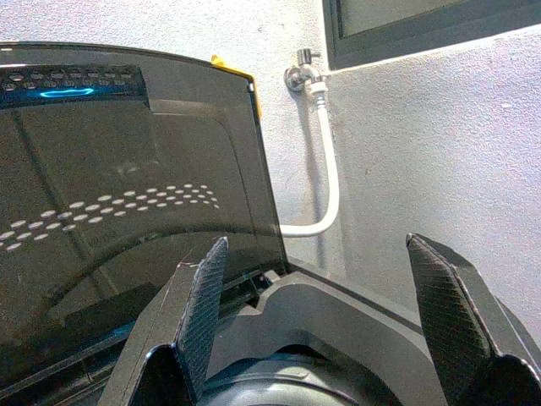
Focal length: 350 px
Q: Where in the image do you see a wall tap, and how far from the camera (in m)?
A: (297, 79), 0.649 m
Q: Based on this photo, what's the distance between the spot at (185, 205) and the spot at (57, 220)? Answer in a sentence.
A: The direct distance between the spot at (185, 205) and the spot at (57, 220) works out to 0.119 m.
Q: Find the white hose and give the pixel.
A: (330, 168)
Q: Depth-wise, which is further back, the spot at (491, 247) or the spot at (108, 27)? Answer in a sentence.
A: Of the spot at (491, 247) and the spot at (108, 27), the one sitting further away is the spot at (491, 247).
